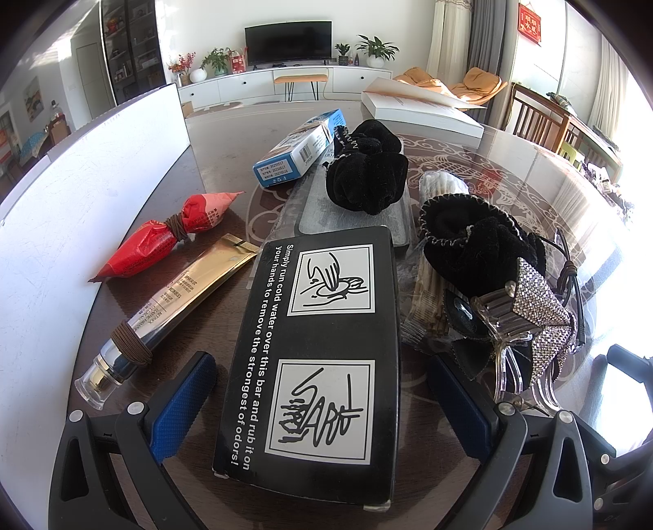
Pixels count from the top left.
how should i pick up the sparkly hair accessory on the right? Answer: gently, without bending its metal prongs or scraping the stones
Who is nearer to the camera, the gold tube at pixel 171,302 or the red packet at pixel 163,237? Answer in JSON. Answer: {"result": "gold tube"}
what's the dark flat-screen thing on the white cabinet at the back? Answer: a tv
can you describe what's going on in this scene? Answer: a gripper is reaching over a shiny brown table cluttered with small items, including a black box with line drawings, a squeezable tube, a red packet and some black fabric hair accessories. behind the table is a bright living room with a tv on a white cabinet, potted plants and tan chairs.
